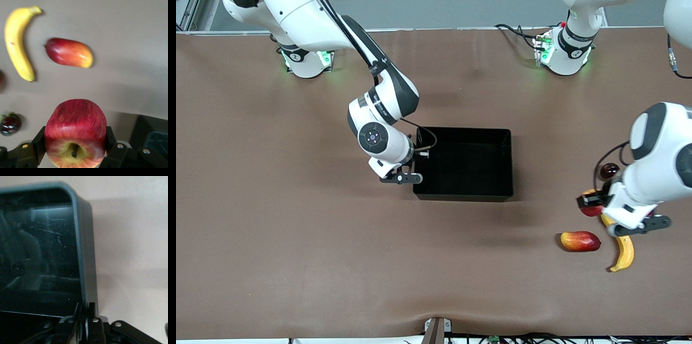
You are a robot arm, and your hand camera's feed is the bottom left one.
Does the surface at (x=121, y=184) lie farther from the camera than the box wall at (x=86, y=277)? Yes
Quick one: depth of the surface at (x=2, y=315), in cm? Depth: 27.8 centimetres.
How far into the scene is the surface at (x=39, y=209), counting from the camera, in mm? 215 millimetres, roughly.
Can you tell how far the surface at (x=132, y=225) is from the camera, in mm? I'd estimate 195 millimetres.
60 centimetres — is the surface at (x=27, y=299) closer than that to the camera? Yes
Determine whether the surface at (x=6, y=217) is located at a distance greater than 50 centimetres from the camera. No
